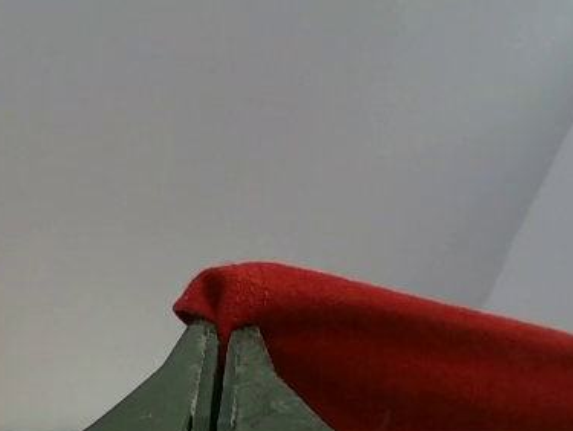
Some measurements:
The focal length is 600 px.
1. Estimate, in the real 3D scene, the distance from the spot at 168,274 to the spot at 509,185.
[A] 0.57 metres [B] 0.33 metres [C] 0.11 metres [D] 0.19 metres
[A]
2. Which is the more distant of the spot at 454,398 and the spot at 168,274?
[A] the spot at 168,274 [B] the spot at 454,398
[A]
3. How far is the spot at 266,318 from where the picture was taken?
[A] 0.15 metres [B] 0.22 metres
[A]
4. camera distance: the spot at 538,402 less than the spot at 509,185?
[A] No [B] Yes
[B]
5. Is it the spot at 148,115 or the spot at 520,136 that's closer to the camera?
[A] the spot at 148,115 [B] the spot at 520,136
[A]
